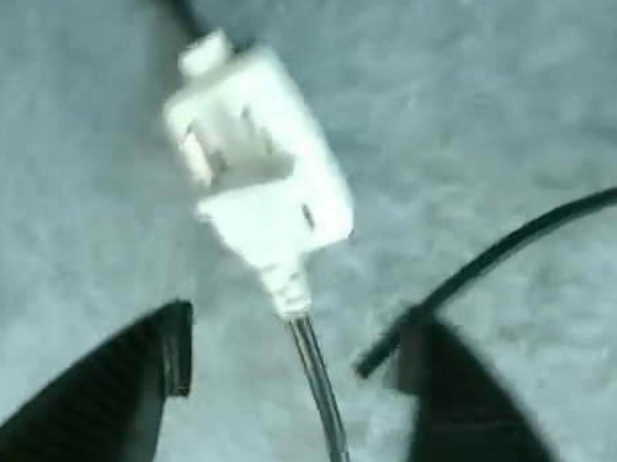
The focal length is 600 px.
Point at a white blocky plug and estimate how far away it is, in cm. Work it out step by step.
Position in the image: (259, 164)
Edges: (189, 46), (307, 255)
Size in the image = √((307 − 189)² + (255 − 46)²) = 240 px
Real size ≈ 5.7 cm
Depth = focal length × real size / size in the image = 600 × 5.7 / 240 = 14.2 cm
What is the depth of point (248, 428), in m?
0.209
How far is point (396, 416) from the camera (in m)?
0.196
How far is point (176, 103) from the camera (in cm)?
14.3
